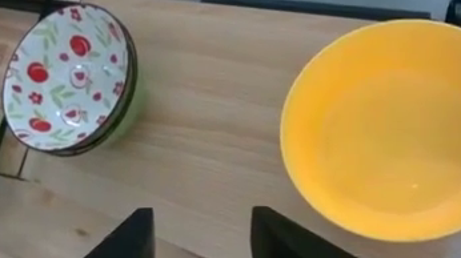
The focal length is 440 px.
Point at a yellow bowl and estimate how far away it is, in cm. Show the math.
Pixel: (409, 127)
Edges: (409, 20), (409, 241)
Size in the image = 241 - 20 = 221 px
Real size: about 11.8 cm
Depth = focal length * real size / size in the image = 440 * 11.8 / 221 = 23.5 cm
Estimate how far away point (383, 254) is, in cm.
26.7
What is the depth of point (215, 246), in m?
0.32
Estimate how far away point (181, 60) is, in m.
0.36
